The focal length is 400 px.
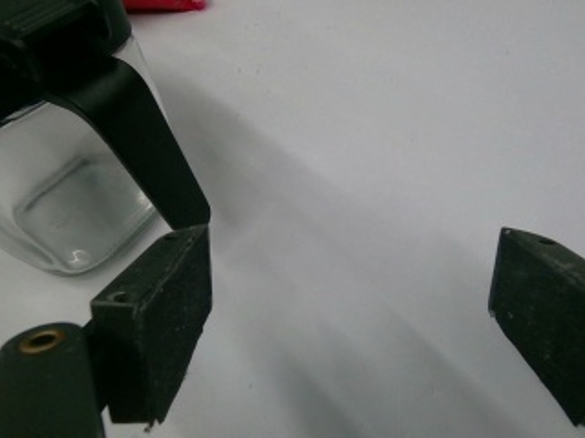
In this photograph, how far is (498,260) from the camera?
9.2cm

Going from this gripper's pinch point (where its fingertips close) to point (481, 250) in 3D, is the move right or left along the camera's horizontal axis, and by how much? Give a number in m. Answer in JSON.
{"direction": "right", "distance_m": 0.054}

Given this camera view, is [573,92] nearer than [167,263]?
No

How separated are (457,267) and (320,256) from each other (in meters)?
0.049

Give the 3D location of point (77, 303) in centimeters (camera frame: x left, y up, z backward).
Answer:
(7.8, -3.1, -14.9)

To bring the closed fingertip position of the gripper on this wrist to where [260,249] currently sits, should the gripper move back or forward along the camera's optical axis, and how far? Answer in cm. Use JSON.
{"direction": "forward", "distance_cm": 4.3}

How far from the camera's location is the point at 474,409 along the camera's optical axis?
10.9 centimetres

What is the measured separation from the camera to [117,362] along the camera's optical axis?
67mm

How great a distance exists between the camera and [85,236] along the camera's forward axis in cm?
16.8

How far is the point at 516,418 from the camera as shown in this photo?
10.6 cm

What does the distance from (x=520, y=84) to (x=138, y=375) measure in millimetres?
214

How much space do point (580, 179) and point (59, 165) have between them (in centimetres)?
19.2

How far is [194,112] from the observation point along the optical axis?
0.707 feet

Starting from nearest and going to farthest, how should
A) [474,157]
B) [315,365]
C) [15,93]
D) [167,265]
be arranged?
[167,265], [15,93], [315,365], [474,157]

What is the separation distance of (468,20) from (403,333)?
0.703ft

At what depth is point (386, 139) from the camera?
0.183 m

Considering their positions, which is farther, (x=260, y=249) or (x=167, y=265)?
(x=260, y=249)

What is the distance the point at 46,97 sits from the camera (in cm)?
10.3

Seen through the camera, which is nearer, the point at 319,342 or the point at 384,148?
the point at 319,342

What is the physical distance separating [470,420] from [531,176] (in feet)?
0.334

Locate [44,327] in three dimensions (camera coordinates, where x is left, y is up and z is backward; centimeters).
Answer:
(4.0, -1.8, -6.6)

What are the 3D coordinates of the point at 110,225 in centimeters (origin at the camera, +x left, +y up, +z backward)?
(7.6, -0.3, -17.0)

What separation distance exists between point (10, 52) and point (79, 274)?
0.089 m

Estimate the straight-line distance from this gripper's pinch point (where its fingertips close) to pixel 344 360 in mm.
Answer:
40

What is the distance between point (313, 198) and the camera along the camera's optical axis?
0.546ft

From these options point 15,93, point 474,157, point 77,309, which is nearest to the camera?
point 15,93

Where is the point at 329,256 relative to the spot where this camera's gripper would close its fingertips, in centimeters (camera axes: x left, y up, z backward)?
(0.0, -0.7, -3.6)
